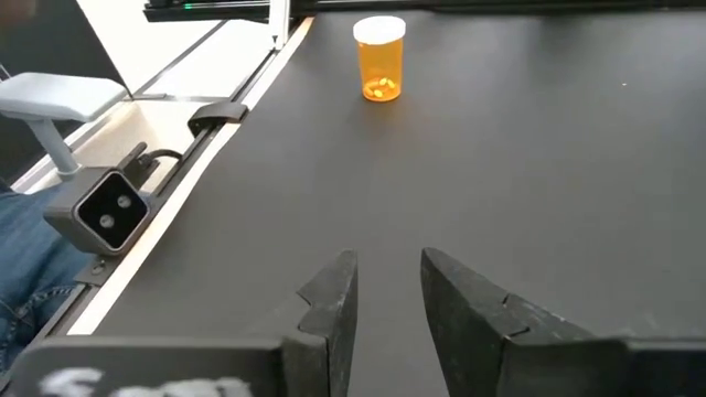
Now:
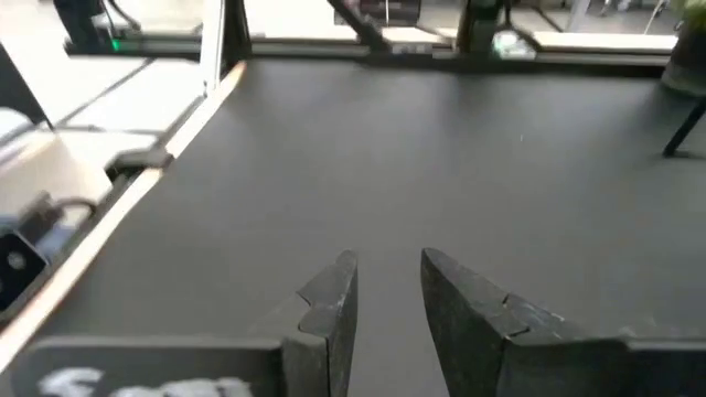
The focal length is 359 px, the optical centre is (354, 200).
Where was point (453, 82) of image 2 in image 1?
[539, 25]
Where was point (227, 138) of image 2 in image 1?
[300, 92]
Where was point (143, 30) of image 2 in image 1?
out of view
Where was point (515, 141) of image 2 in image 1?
[615, 88]
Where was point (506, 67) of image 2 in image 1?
[604, 5]
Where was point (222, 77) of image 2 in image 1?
[290, 32]
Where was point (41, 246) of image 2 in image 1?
[142, 193]
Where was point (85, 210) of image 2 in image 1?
[175, 163]
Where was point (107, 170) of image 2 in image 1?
[191, 125]
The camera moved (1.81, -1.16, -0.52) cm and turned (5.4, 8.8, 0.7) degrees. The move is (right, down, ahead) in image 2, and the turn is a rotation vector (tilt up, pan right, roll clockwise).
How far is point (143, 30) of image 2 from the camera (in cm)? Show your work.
Match in image 1: out of view, so can't triangulate
Depth ≈ 58.3 cm
